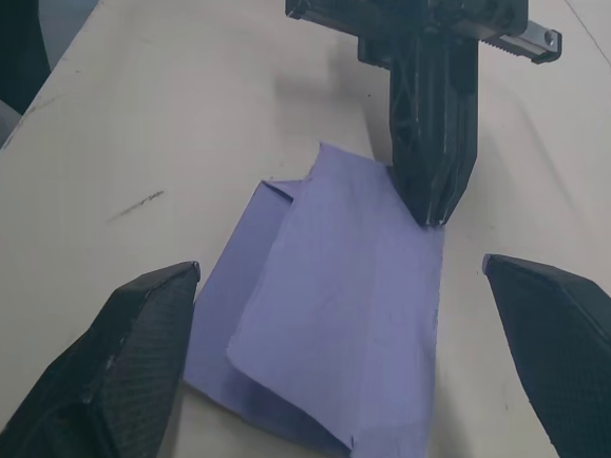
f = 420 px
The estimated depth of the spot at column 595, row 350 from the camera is 6.5 centimetres.
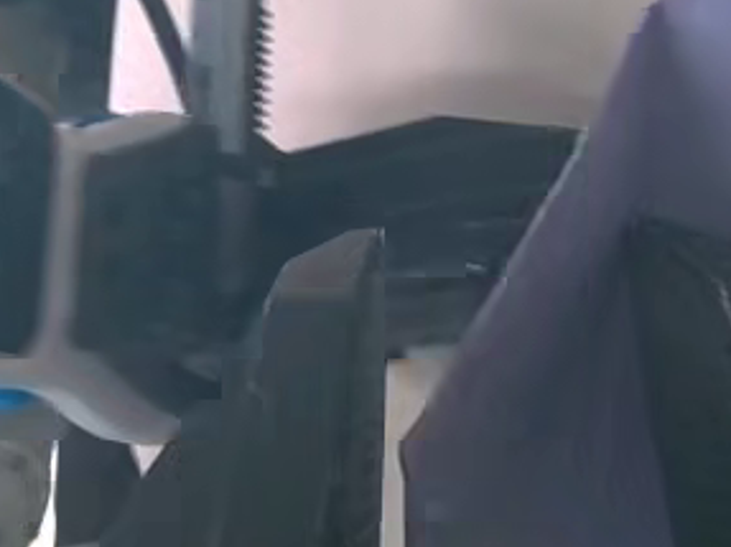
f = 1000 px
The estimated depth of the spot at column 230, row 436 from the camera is 6.9 centimetres.
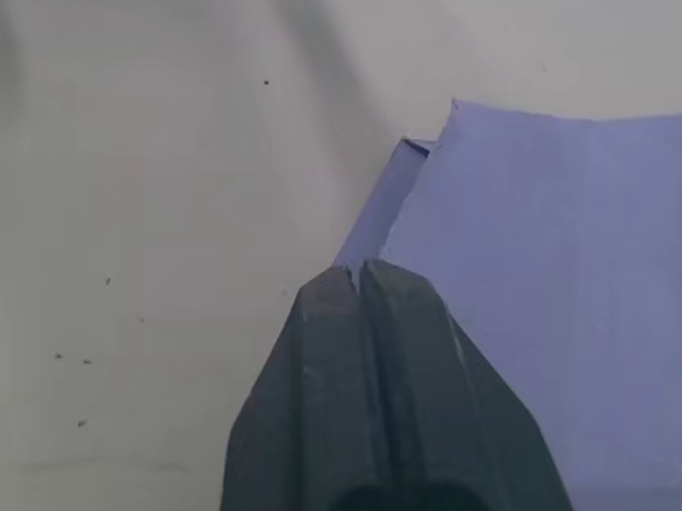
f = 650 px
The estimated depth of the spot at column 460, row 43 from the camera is 19.4 centimetres.
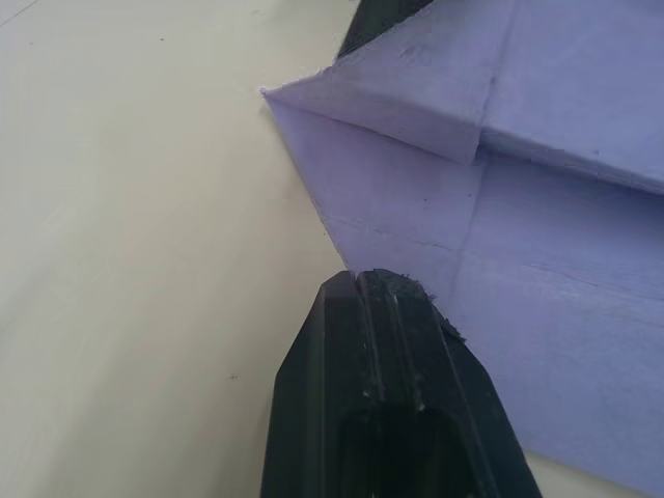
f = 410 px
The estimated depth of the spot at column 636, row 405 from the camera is 8.2 centimetres.
